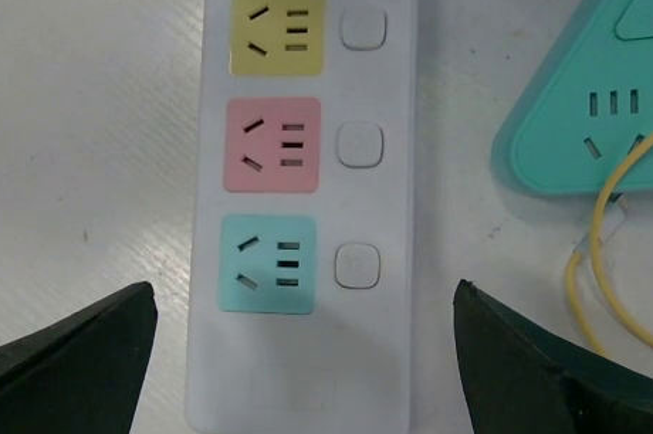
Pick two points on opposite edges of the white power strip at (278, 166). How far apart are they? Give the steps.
Physical size ≈ 7.5 cm
Endpoints: (198, 165), (411, 169)
Size in the image = sqrt((411 - 198)^2 + (169 - 165)^2) = 213 px
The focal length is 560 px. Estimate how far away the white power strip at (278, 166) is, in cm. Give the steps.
Distance from the camera = focal length * physical size / size in the image = 560 * 7.5 / 213 = 19.7 cm
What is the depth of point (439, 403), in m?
0.21
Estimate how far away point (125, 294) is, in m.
0.14
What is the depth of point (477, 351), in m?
0.12
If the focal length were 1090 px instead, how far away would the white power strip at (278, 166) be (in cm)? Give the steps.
Distance from the camera = focal length * physical size / size in the image = 1090 * 7.5 / 213 = 38.4 cm
